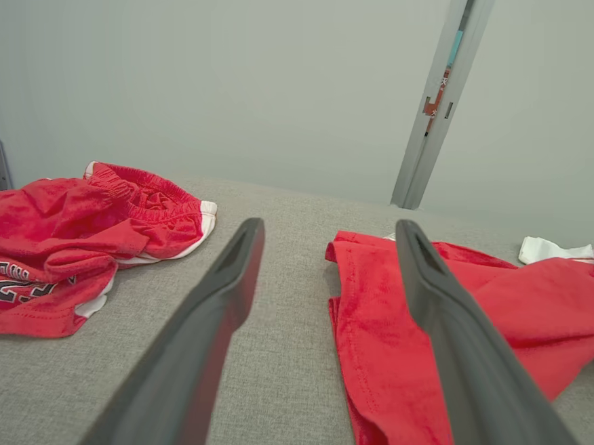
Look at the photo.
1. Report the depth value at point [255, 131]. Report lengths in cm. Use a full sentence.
Point [255, 131] lies at roughly 75.5cm from the camera.
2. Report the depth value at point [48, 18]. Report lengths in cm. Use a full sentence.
Point [48, 18] lies at roughly 67.9cm from the camera.
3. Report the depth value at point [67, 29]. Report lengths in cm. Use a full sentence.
Point [67, 29] lies at roughly 68.6cm from the camera.
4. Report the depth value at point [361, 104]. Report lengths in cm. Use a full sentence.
Point [361, 104] lies at roughly 70.2cm from the camera.
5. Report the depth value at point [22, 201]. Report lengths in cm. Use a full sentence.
Point [22, 201] lies at roughly 32.1cm from the camera.
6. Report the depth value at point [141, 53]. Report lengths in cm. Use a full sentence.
Point [141, 53] lies at roughly 69.8cm from the camera.
